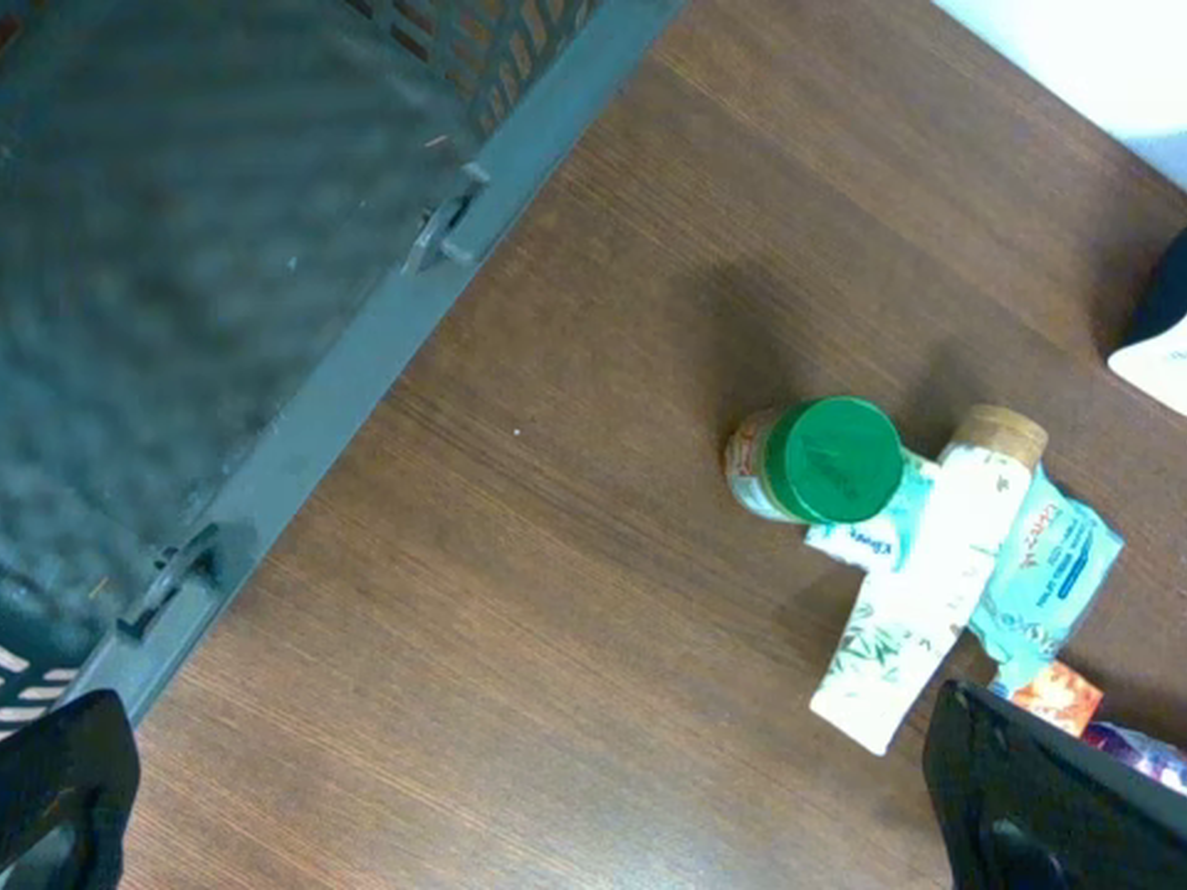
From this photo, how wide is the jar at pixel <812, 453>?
~6.1cm
